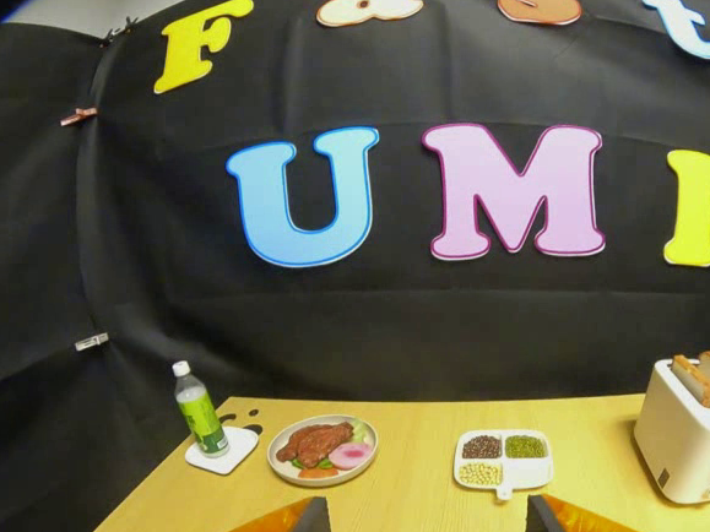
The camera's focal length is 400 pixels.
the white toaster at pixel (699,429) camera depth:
304 mm
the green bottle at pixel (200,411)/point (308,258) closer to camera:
The green bottle at pixel (200,411)
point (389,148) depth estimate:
732 mm
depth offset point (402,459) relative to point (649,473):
196 mm
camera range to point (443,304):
757 mm
